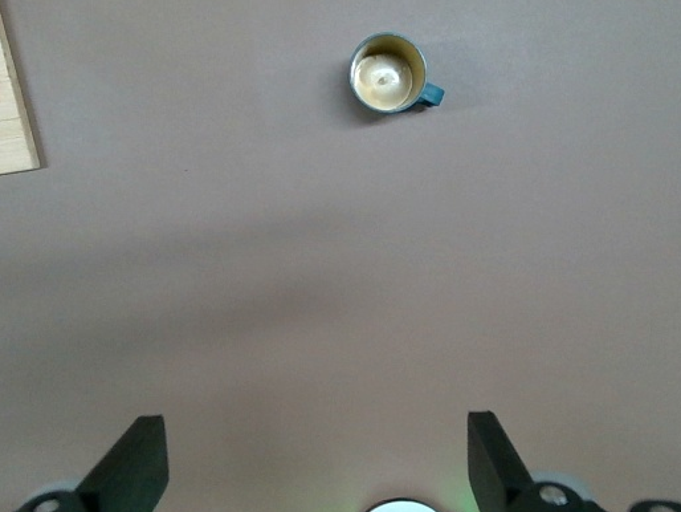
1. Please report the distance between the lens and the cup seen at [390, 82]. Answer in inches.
24.6 in
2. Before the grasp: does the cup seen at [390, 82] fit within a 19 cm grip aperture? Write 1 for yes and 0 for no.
1
